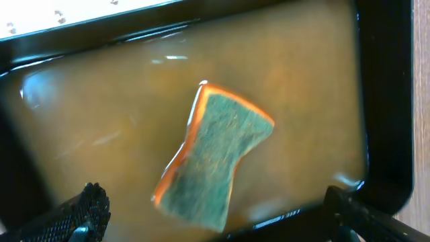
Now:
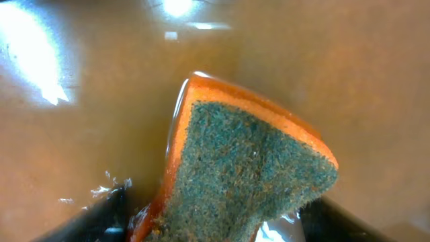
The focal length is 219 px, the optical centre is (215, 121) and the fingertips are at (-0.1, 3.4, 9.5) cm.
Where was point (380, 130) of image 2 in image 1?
[299, 112]
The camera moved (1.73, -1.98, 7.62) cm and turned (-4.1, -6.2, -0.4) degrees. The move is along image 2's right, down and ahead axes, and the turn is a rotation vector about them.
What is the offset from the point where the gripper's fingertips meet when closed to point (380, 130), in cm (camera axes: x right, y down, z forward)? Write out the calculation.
Match in image 1: (299, 112)
Lens distortion: small
With the camera's turn undone = (299, 112) rotated by (4.1, 6.2, 0.4) degrees = (328, 96)
Disparity in x = 328 − 380 = -52 px
Pixels from centre = 328 − 215 = 113 px
Depth = (focal length × move right − pixels from centre × move ahead) ÷ disparity = (219 × 1.73 − 113 × 7.62) ÷ (-52) = (378.87 − 861.06) ÷ (-52) = -482.19 ÷ (-52) = 9.3 cm
Right of the camera = (x − centre x) × depth ÷ focal length = (380 − 215) × 9.3 ÷ 219 = 7.0 cm
Down from the camera = (y − centre y) × depth ÷ focal length = (130 − 121) × 9.3 ÷ 219 = 0.4 cm
Offset = (right, down, depth) − fingertips = (7.0, 0.4, 9.3) − (-0.1, 3.4, 9.5) = (7.1, -3.0, -0.2) cm
Between the fingers? no
